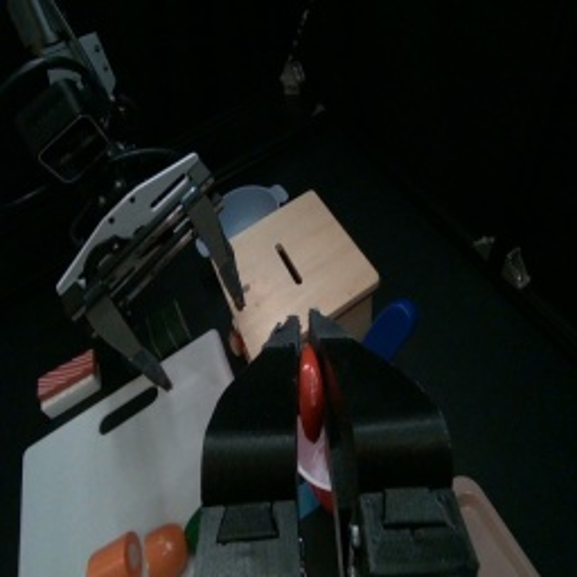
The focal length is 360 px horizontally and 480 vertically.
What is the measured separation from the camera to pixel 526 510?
33.1cm

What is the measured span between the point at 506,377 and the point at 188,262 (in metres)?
0.483

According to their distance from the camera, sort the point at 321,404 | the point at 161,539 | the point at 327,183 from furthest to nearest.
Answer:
the point at 327,183
the point at 161,539
the point at 321,404

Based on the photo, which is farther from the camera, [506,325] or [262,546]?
[506,325]

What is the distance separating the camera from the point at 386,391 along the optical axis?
0.084 metres

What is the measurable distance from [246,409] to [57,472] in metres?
0.476

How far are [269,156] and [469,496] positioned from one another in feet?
1.786

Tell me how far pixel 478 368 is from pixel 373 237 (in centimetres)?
21.5

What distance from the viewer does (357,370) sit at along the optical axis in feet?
0.308

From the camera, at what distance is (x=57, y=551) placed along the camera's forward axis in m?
0.381

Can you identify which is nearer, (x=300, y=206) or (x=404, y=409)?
(x=404, y=409)

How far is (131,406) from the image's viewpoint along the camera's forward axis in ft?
1.549

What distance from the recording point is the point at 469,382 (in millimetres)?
406

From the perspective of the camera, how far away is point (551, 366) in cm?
40.2

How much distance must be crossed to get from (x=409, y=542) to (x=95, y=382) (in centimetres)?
52.5

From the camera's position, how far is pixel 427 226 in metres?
0.550

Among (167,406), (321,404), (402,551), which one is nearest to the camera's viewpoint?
(402,551)

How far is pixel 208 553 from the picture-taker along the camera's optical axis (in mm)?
66

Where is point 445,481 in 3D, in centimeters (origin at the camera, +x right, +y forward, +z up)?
(3.2, 7.2, -2.9)

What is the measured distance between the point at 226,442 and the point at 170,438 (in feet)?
1.329

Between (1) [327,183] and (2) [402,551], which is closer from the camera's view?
(2) [402,551]

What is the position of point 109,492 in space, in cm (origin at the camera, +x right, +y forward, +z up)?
(-20.9, 41.1, -17.8)

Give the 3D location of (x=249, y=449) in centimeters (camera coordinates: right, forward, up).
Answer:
(-0.8, 7.2, -2.4)
